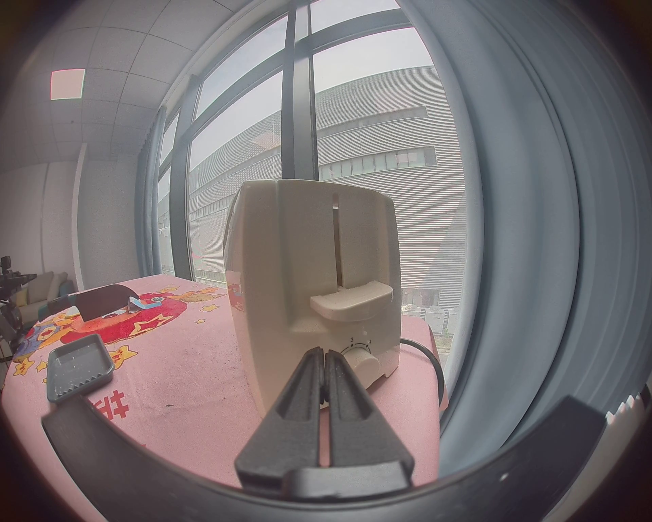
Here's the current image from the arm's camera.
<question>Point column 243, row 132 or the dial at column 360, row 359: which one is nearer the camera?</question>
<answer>dial at column 360, row 359</answer>
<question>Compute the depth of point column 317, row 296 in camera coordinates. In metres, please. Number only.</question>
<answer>0.099</answer>
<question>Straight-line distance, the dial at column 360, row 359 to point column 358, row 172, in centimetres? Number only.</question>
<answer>58.5</answer>
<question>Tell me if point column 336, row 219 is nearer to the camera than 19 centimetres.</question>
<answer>yes</answer>
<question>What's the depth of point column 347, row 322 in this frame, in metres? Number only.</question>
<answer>0.106</answer>
